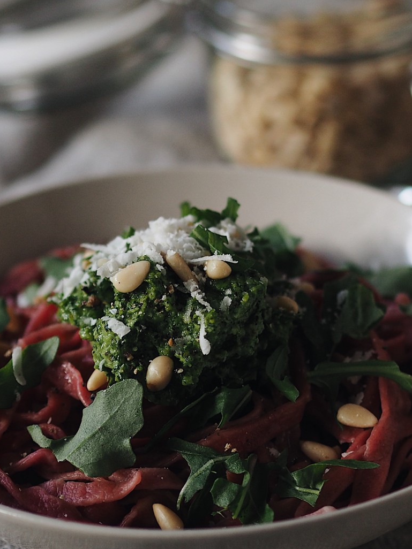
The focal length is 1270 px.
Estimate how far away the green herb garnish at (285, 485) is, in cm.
36.9
